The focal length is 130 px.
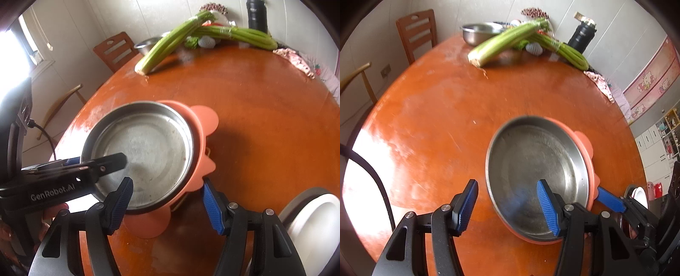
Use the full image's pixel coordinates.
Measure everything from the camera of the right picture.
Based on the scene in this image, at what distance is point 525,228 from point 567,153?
0.105m

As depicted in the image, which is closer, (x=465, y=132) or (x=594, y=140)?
(x=465, y=132)

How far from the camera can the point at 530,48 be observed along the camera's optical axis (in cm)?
36.2

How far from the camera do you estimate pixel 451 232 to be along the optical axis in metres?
0.063

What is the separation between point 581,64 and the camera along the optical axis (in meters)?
0.444

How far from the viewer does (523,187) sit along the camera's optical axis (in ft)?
0.449

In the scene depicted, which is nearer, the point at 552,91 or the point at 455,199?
the point at 455,199

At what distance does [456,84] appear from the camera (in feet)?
0.686

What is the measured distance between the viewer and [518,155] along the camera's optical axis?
0.146 metres

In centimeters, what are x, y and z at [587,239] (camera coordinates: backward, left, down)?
(-14.0, -12.4, 14.4)

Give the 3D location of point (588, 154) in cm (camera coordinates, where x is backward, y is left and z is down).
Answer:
(-14.5, -10.3, 0.8)

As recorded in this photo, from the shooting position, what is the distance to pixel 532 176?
144mm

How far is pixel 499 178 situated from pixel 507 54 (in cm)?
37.5

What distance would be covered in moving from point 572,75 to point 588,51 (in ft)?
2.786

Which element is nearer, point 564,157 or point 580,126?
point 564,157

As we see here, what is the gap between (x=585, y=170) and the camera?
0.467 ft

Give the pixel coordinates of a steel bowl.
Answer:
(476,34)

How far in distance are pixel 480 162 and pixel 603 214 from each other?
14.0 cm
